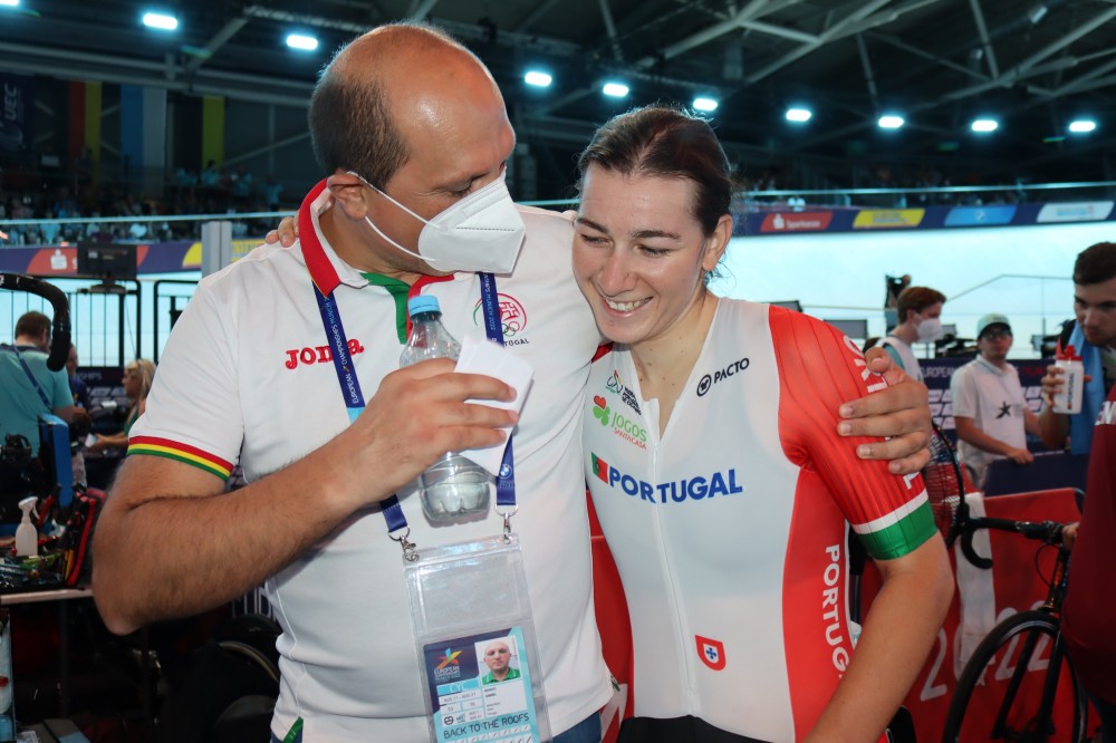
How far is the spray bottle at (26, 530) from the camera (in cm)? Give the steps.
Edges: (26, 497), (26, 557)
True size ≈ 26.2 cm
Size in pixels = 557 - 497 = 60 px
Focal length ≈ 900 px
Depth = focal length * true size / size in pixels = 900 * 26.2 / 60 = 393.0 cm
